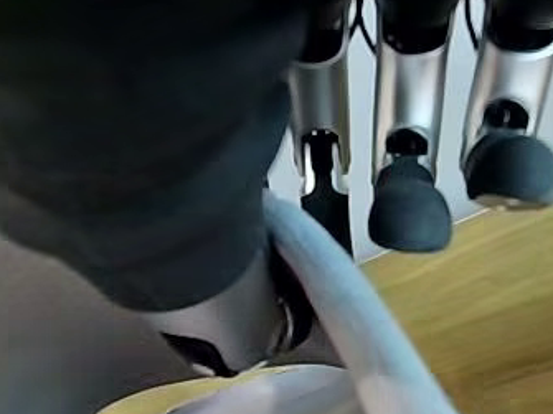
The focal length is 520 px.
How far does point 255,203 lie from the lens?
8.1 cm

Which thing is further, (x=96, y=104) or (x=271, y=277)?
(x=271, y=277)

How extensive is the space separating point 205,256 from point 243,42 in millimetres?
36

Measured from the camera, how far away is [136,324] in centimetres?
16.4

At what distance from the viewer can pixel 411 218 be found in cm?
11.0

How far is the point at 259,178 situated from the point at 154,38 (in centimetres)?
2.9

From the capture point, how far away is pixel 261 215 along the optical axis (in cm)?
8.9

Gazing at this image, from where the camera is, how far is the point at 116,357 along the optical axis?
17.0cm

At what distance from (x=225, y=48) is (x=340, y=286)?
0.164 ft

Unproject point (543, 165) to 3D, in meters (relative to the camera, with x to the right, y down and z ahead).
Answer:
(0.056, -0.008, 0.107)

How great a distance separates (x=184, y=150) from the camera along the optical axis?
0.063m

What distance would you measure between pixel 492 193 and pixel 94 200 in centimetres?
8.0

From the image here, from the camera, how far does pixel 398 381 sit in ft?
0.256

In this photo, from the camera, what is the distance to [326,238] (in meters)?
0.105

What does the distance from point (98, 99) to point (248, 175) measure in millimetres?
24

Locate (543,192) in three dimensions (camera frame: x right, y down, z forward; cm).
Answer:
(5.6, -0.3, 10.6)

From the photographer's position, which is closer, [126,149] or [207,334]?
[126,149]

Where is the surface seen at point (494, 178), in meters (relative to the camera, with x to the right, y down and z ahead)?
(0.046, -0.006, 0.108)

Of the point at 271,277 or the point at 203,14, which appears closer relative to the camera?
the point at 203,14

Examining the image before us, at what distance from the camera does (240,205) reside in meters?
0.076

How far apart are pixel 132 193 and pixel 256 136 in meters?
0.018
